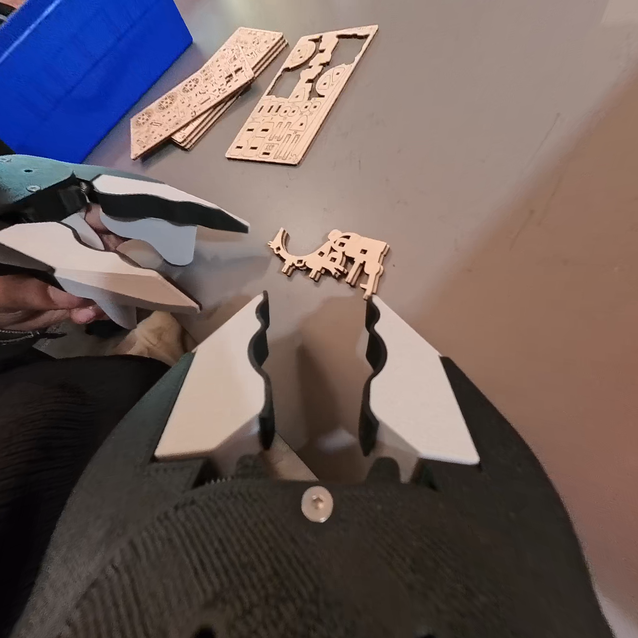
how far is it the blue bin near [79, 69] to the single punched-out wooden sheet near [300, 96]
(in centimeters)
About 30.1 cm apart.
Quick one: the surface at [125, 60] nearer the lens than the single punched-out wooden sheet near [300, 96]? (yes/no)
No
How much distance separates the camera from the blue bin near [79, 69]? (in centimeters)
Its depth is about 32.8 cm.
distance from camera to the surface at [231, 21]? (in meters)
0.371 m.
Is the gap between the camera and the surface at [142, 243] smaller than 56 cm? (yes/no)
Yes
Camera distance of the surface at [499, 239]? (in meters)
Close to 0.148 m.
